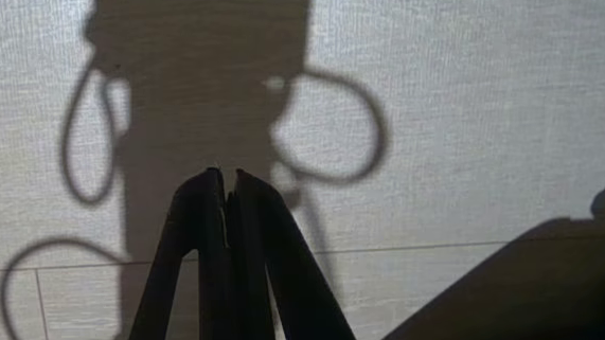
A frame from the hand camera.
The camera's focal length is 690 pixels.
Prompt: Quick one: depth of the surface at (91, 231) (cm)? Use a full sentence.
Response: The range from the camera to the surface at (91, 231) is 44.6 cm.

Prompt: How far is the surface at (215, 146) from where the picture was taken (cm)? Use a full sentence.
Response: The camera sees the surface at (215, 146) at a depth of 44.4 cm.

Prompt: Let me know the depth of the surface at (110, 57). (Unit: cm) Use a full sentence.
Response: From the viewpoint of this photo, the surface at (110, 57) is 41.5 cm away.

